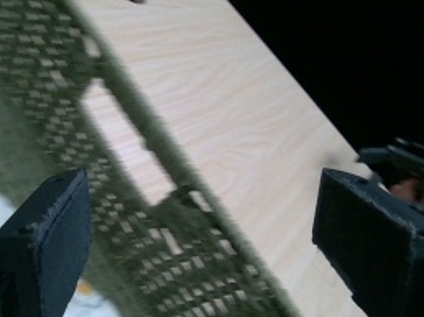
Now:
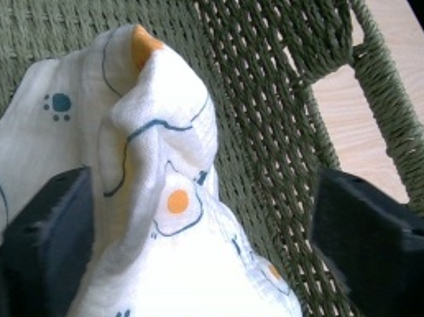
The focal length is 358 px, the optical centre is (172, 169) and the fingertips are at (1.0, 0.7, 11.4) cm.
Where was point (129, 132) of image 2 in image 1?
out of view
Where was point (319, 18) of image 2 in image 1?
[65, 39]
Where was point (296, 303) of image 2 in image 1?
[110, 311]
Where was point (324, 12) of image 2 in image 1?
[65, 32]
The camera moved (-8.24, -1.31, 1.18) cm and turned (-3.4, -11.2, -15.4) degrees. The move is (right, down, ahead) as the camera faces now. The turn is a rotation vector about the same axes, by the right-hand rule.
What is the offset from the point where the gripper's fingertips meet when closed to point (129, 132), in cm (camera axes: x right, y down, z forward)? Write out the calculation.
In image 1: out of view, so can't triangulate
Depth by eye ≈ 12.0 cm
Right of the camera = (x − centre x) × depth / focal length = (129 − 172) × 12.0 / 358 = -1.4 cm
Down from the camera = (y − centre y) × depth / focal length = (132 − 169) × 12.0 / 358 = -1.2 cm
Offset = (right, down, depth) − fingertips = (-1.4, -1.2, 12.0) − (1.0, 0.7, 11.4) = (-2.4, -1.9, 0.6) cm
Between the fingers? maybe
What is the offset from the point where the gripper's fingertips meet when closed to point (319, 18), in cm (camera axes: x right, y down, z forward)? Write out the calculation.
In image 1: (65, 39)
Lens distortion: small
Without the rotation = (65, 39) rotated by (3.4, 11.2, 15.4) degrees = (176, 4)
Shift in x = 176 − 319 = -143 px
Pixels from centre = 176 − 172 = 4 px
Depth = (focal length × move right − pixels from centre × move ahead) / shift = (358 × (-8.24) − 4 × 1.18) / (-143) = (-2949.92 − 4.72) / (-143) = -2954.64 / (-143) = 20.7 cm
Right of the camera = (x − centre x) × depth / focal length = (319 − 172) × 20.7 / 358 = 8.5 cm
Down from the camera = (y − centre y) × depth / focal length = (18 − 169) × 20.7 / 358 = -8.7 cm
Offset = (right, down, depth) − fingertips = (8.5, -8.7, 20.7) − (1.0, 0.7, 11.4) = (7.5, -9.4, 9.3) cm
Between the fingers? no
